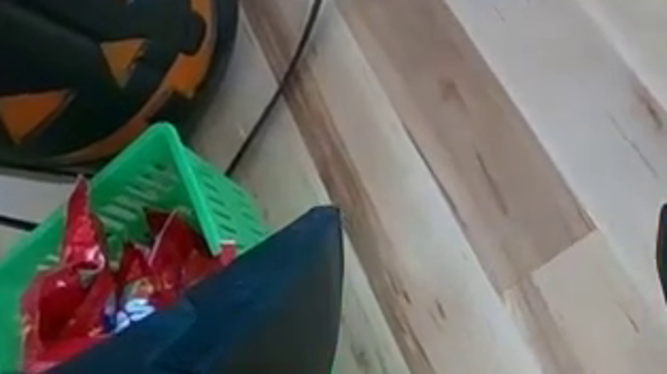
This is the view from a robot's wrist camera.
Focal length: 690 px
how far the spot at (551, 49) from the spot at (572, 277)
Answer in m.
Roughly 0.089 meters.
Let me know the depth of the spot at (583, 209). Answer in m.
Roughly 0.240 meters.
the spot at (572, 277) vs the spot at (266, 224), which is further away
The spot at (266, 224).
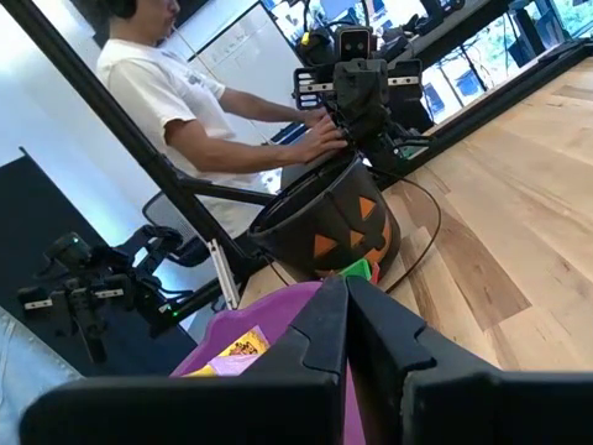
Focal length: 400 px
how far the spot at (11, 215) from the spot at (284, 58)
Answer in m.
Roughly 2.151 meters.
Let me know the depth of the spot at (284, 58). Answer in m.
Roughly 3.158 meters.
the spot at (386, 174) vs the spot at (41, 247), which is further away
The spot at (41, 247).
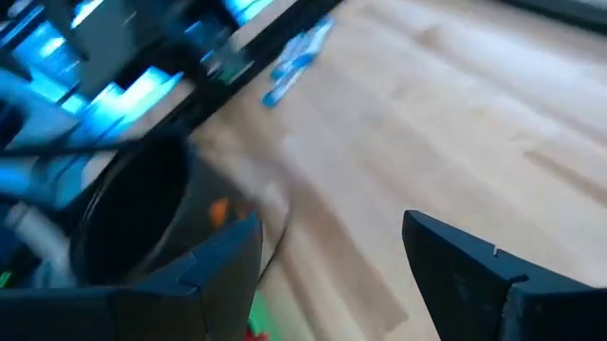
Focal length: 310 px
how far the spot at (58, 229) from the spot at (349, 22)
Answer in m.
Roughly 0.626 meters.
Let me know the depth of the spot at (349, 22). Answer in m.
Roughly 0.504 meters.
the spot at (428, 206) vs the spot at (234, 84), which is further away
The spot at (234, 84).
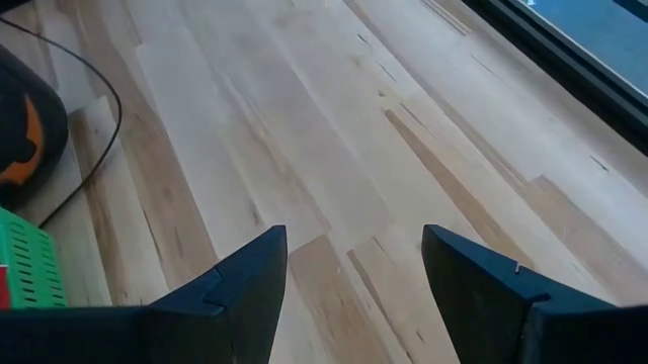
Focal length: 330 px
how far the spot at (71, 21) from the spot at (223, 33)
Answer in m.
Roughly 0.206 meters.
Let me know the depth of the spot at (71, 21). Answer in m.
Roughly 0.395 meters.
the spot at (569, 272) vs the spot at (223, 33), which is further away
The spot at (223, 33).
